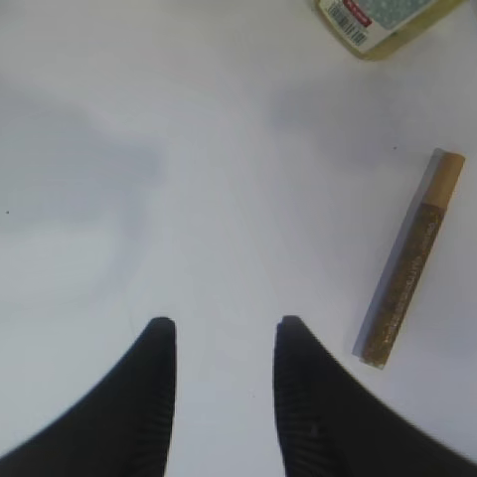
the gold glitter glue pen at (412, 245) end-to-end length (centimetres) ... 13
